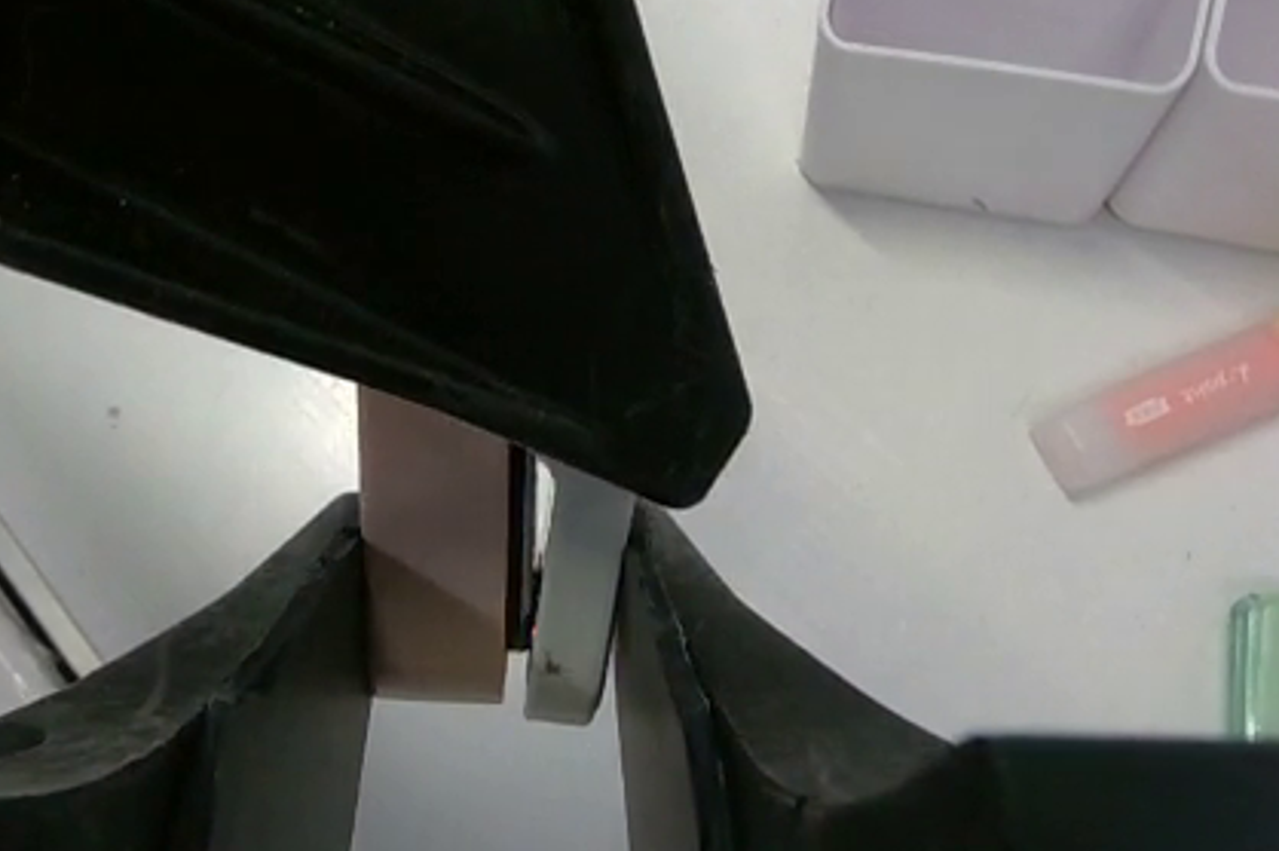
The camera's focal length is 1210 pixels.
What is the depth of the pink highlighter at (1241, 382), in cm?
32.4
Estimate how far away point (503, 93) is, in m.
0.096
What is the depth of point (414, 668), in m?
0.128
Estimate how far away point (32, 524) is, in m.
0.358
